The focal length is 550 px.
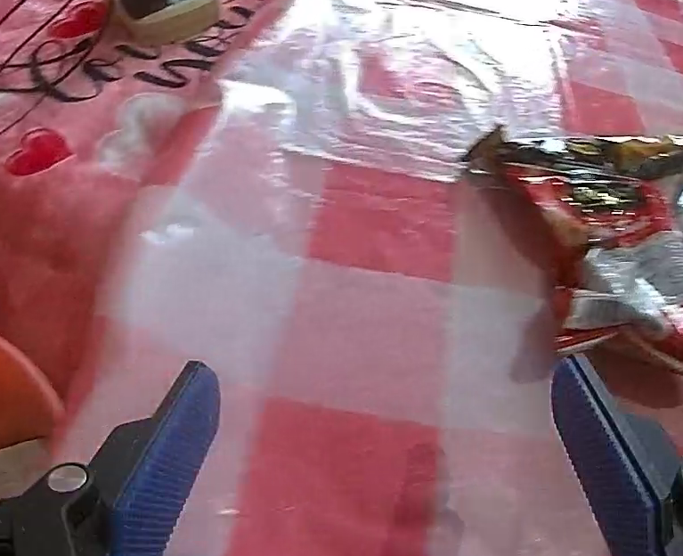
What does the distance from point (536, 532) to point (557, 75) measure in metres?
0.263

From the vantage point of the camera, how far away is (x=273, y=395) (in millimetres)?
168

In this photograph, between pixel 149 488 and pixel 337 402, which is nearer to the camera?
pixel 149 488

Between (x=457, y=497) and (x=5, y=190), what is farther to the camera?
(x=5, y=190)

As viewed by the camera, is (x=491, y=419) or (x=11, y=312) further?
(x=11, y=312)

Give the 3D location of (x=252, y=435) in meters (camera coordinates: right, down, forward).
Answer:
(-0.027, 0.047, 0.159)

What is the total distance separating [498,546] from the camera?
0.462ft

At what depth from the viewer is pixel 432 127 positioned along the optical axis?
10.03 inches

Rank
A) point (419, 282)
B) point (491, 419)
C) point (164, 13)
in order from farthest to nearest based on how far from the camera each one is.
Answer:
point (164, 13), point (419, 282), point (491, 419)

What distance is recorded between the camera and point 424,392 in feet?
0.563

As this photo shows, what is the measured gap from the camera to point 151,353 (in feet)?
0.502

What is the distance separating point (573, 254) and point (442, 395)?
73 millimetres

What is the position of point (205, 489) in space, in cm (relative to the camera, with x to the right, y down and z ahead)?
(-3.9, 6.1, 14.6)

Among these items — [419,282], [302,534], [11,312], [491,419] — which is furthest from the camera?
[11,312]

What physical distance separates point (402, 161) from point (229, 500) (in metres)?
0.160

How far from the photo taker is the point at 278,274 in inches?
7.67

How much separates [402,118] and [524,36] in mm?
141

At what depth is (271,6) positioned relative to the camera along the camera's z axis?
31.0 cm

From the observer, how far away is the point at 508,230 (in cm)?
21.7

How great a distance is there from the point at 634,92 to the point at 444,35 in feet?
0.422

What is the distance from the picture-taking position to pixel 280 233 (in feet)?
0.679

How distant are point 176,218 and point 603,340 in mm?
146

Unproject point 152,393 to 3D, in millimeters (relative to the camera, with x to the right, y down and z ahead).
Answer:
(-54, 33, 148)
